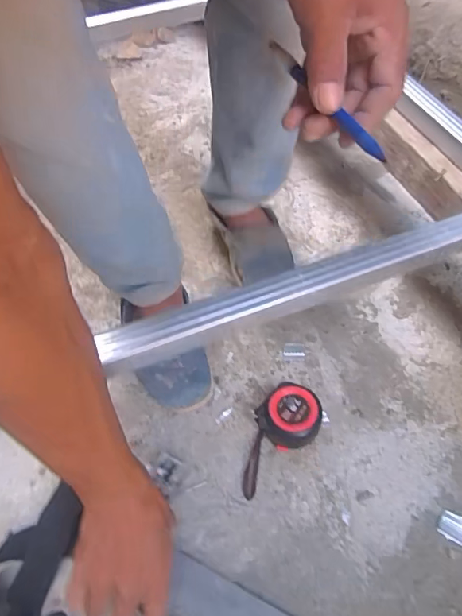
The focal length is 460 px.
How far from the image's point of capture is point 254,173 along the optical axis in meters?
0.576

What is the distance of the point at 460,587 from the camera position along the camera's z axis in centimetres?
47.5

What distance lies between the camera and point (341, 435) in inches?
22.85

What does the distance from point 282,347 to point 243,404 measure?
0.337 ft

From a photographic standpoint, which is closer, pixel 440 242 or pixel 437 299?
pixel 440 242

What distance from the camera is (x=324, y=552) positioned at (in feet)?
1.658

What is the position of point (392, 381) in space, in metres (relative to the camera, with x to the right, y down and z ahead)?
(0.216, 0.096, 0.617)

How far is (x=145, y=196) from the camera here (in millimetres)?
498

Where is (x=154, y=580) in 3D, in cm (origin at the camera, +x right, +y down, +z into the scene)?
(-6.3, 22.8, 40.9)

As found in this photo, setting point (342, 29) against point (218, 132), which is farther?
point (218, 132)

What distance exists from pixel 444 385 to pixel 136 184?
458 mm

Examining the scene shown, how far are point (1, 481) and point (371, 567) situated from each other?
1.382ft

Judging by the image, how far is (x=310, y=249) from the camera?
77.4 centimetres

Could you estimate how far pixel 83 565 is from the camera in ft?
1.353

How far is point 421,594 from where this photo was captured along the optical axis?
476mm

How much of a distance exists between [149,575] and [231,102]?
1.538 feet

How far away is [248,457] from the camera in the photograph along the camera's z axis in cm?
56.9

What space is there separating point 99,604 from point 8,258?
34.0 centimetres

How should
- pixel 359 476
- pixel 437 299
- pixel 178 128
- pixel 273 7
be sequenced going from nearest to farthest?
pixel 273 7 → pixel 359 476 → pixel 437 299 → pixel 178 128

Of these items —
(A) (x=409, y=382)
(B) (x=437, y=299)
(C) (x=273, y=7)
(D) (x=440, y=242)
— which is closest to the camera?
(C) (x=273, y=7)

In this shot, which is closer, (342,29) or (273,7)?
(342,29)

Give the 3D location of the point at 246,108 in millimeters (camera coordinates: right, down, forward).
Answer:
(18, -221, 496)

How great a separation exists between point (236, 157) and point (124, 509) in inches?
15.65
